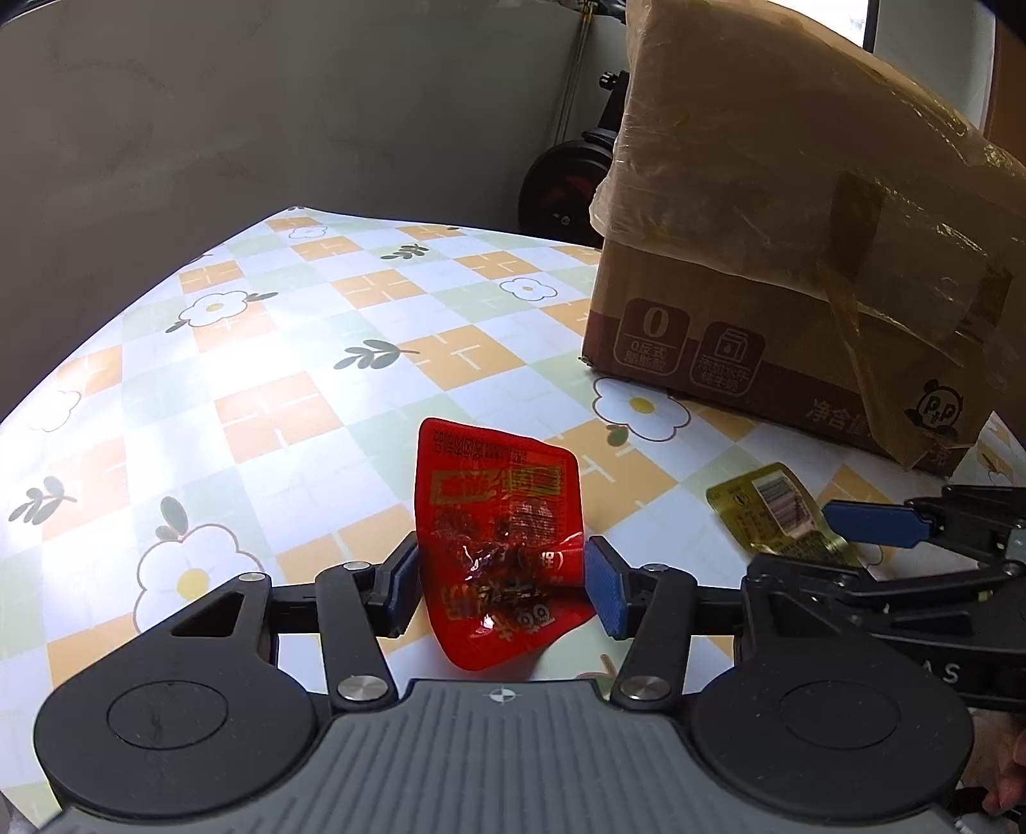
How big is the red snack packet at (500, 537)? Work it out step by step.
True size ~ 7.4 cm
Opposite edges: (489, 429), (513, 659)
Apparent size = sqrt((513 - 489)**2 + (659 - 429)**2) = 231 px
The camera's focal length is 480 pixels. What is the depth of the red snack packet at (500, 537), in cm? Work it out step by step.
Distance from the camera = focal length * true size / apparent size = 480 * 7.4 / 231 = 15.4 cm
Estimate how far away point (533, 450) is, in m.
0.17
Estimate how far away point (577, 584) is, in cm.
14.9
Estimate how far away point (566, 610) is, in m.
0.15
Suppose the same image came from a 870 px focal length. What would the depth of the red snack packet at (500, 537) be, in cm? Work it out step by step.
Distance from the camera = focal length * true size / apparent size = 870 * 7.4 / 231 = 27.9 cm
